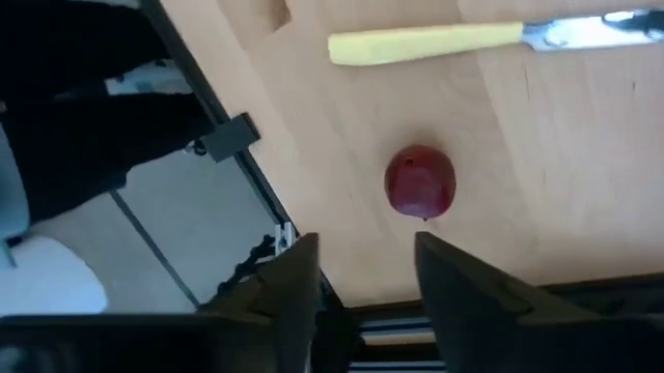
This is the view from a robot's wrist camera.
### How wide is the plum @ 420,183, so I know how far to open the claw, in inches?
1.6 in.

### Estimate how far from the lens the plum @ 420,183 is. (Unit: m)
0.201 m.

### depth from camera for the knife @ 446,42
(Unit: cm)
18.2 cm.

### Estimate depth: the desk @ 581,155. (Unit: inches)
7.6 in.

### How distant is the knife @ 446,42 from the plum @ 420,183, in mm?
80 mm.

